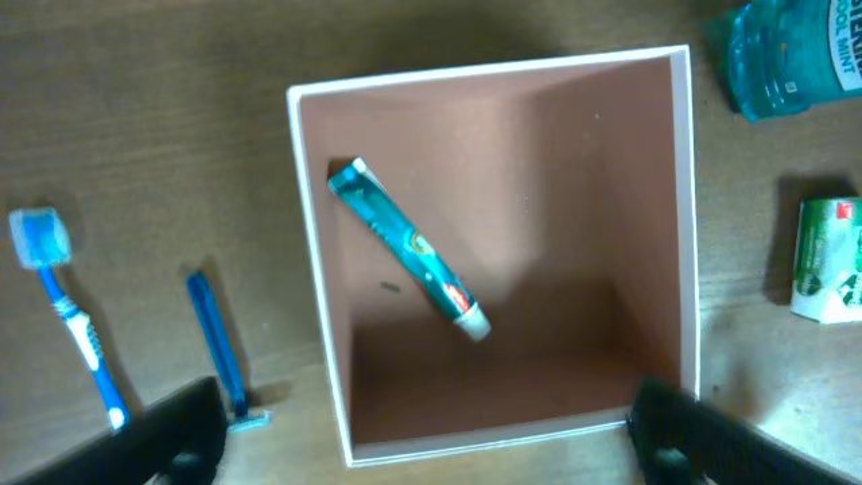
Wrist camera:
If someone looked at this image through the back of the sheet, on which side of the teal toothpaste tube would they see the bottle at x=795, y=49, right or left?
Answer: left
Suppose you trimmed away the left half of the picture. Would most of the bottle at x=795, y=49 remain?
Answer: yes
